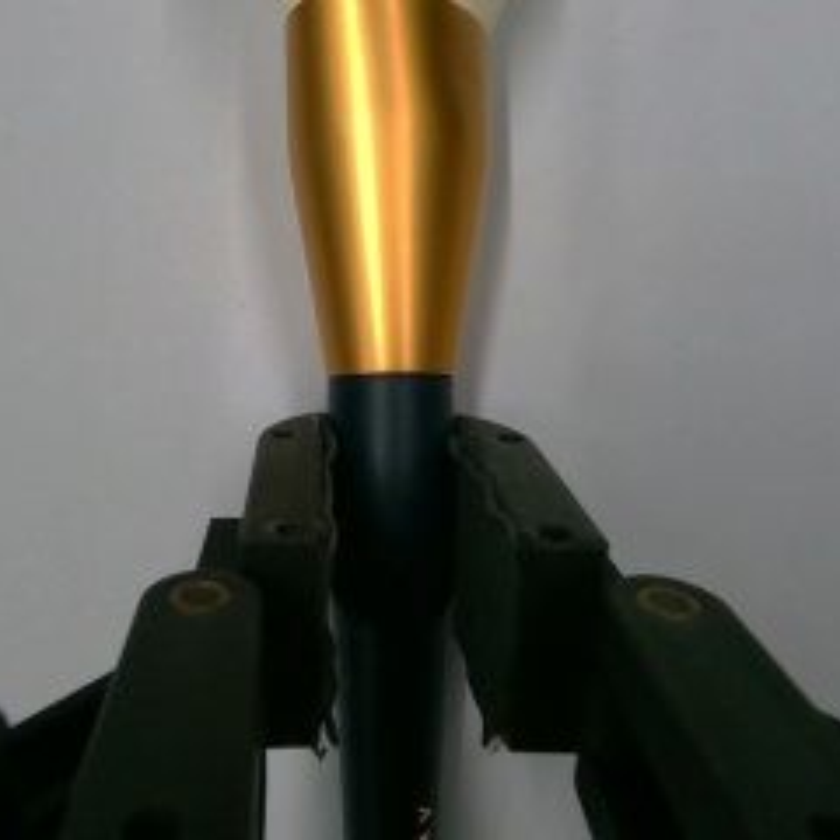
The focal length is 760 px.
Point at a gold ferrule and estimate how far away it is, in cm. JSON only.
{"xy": [383, 54], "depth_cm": 8.3}
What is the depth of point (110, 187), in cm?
11.9
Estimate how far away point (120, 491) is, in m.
0.114
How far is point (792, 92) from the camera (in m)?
0.119
